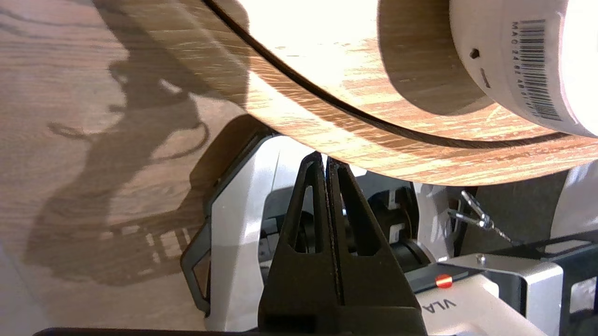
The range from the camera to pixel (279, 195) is 21in.
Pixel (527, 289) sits 14in from the camera.
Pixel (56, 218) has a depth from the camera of 27in.
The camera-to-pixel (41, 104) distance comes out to 24in.
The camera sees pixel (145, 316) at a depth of 34in.
